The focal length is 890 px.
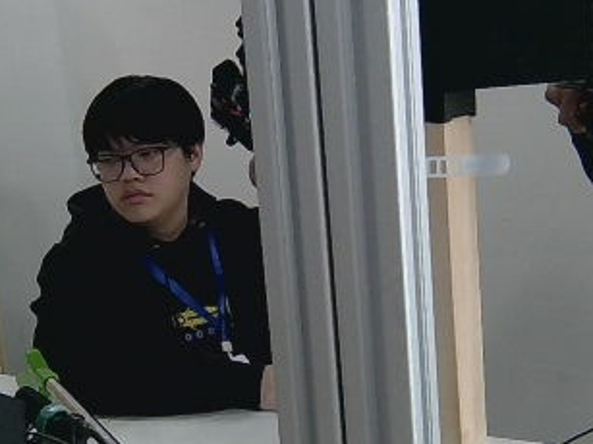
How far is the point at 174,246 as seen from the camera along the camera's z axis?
1.51m

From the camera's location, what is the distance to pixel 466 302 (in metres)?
1.04

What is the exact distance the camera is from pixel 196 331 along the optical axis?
1.46 m

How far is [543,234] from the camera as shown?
7.304 ft

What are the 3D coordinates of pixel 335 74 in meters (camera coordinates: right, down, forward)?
(0.014, -0.055, 0.336)

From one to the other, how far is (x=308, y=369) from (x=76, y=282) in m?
1.13

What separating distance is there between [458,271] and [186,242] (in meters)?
0.62

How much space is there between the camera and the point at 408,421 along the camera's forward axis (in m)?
0.35

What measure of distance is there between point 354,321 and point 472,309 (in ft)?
2.38

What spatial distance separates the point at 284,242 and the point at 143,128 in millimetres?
1070

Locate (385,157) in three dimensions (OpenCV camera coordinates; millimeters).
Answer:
(32, -24, 333)

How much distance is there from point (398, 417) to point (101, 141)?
1.13 m

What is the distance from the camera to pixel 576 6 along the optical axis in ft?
2.93

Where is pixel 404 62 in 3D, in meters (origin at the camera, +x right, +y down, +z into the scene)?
(0.040, -0.059, 0.342)

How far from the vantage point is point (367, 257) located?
34.7 centimetres

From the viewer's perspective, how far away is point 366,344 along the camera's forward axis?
1.151ft

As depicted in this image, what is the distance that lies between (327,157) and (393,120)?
0.03 meters

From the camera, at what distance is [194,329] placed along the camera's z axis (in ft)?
4.80
